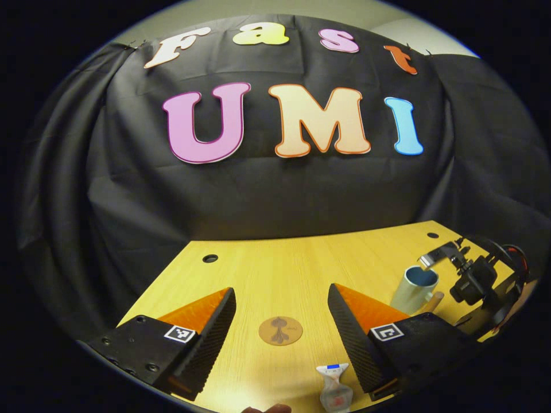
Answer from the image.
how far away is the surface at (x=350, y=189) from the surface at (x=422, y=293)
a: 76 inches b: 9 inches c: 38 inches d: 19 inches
d
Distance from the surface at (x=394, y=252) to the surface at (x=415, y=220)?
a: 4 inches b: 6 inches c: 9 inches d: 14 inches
d
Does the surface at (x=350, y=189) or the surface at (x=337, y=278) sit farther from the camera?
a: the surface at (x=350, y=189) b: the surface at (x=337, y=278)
a
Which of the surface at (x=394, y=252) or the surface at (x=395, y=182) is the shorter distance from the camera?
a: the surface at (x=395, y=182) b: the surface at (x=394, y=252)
b
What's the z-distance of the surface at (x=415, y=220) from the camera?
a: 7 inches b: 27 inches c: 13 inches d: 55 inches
b
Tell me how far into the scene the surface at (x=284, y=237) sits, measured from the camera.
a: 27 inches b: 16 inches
a
